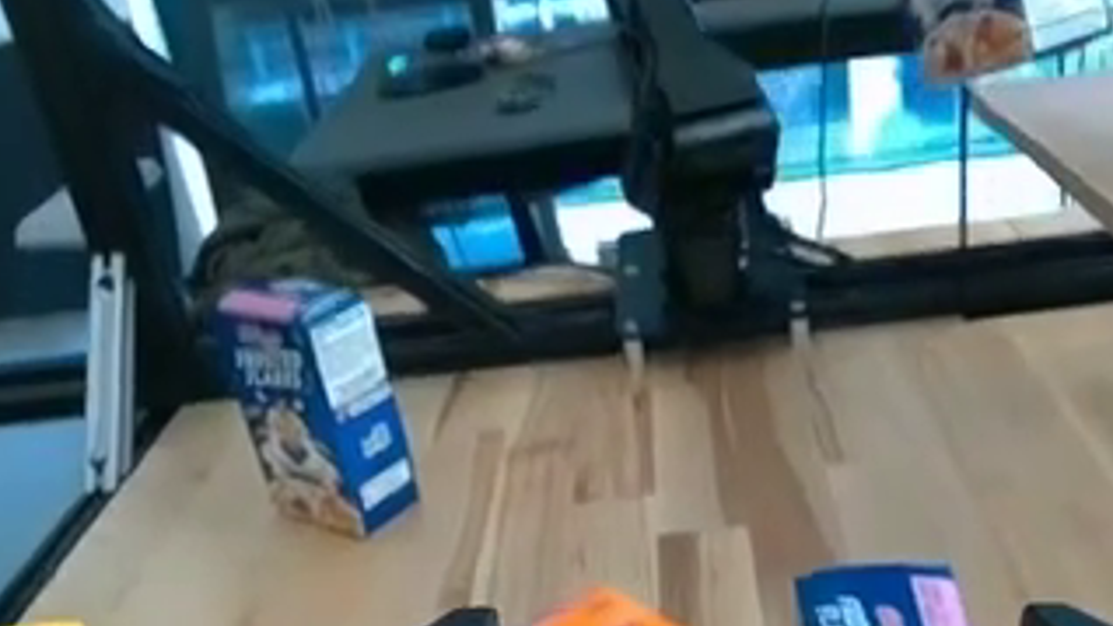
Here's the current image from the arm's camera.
The overall length of the blue cereal box @ (x=299, y=333) works out to 130 mm.
